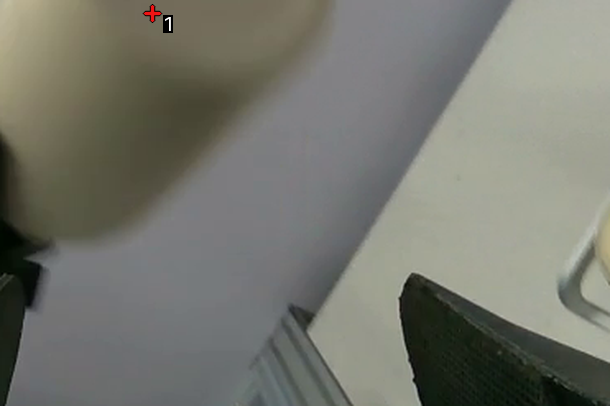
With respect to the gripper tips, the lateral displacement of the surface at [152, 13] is 0.4 inches to the left.
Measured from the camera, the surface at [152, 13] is 4.8 inches away.
